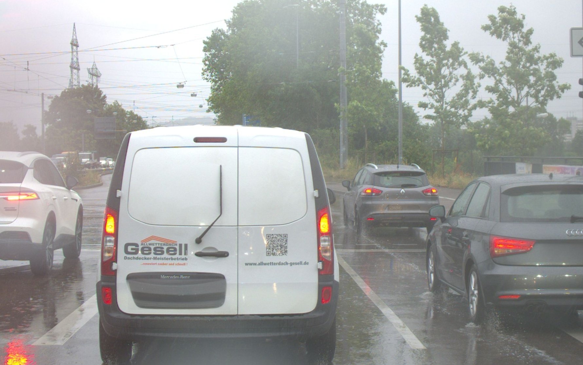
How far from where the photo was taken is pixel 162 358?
7544 mm

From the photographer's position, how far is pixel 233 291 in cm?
763

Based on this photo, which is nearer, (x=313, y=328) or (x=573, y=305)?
(x=313, y=328)

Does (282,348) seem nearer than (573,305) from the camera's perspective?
Yes

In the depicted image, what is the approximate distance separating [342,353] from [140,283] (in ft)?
4.83

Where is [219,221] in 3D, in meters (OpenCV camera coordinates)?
(-0.49, 0.26, 7.59)

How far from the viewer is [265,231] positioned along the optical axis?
7644 mm

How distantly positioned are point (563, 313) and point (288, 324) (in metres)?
3.05

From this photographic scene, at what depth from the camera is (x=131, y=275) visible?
7640 mm

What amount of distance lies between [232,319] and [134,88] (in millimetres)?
1713

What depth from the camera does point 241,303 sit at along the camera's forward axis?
300 inches

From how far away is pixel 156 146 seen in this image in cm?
769

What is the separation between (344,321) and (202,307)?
3.20ft

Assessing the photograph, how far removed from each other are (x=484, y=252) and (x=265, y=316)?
9.78ft

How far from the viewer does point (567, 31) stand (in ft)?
76.0

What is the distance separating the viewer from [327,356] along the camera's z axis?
25.5ft

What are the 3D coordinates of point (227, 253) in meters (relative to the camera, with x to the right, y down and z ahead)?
(-0.44, 0.47, 7.61)

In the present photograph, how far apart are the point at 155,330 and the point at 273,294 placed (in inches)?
32.7

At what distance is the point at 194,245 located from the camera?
25.0ft

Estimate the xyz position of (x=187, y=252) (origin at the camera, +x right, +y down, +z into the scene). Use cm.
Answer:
(-70, 47, 760)
